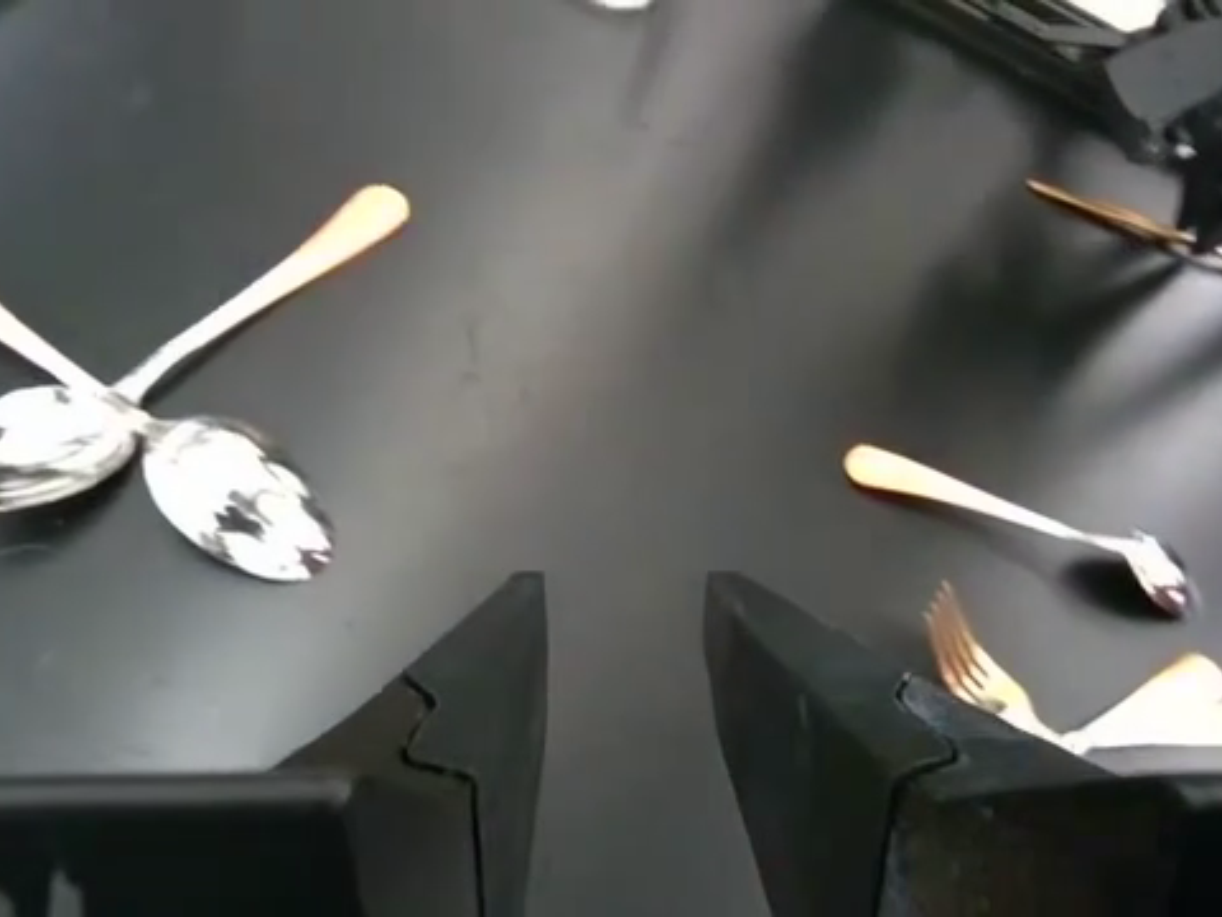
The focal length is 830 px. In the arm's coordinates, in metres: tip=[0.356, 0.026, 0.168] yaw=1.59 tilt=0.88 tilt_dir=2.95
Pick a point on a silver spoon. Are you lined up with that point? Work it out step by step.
Silver spoon: at (39, 444)
Where the gripper would land if it went straight down: (448, 786)
Error right in the image ≈ -0.134 m
Error up in the image ≈ 0.089 m
Image right, in the arm's axes = (cos(yaw), sin(yaw)) = (cos(1.59), sin(1.59)) = (-0.019, 1.000)
Image up, in the arm's axes = (-sin(yaw), cos(yaw)) = (-1.000, -0.019)
Move = error right * image right + error up * image up = -0.134 * (-0.019, 1.000) + 0.089 * (-1.000, -0.019) = (-0.086, -0.136) m
Target = tip + move = (0.356, 0.026) + (-0.086, -0.136) = (0.270, -0.110) m
Length of the move = sqrt((-0.086)^2 + (-0.136)^2) = 0.161 m
Lined up (within 0.02 m)? 0.161 >= 0.02, so no
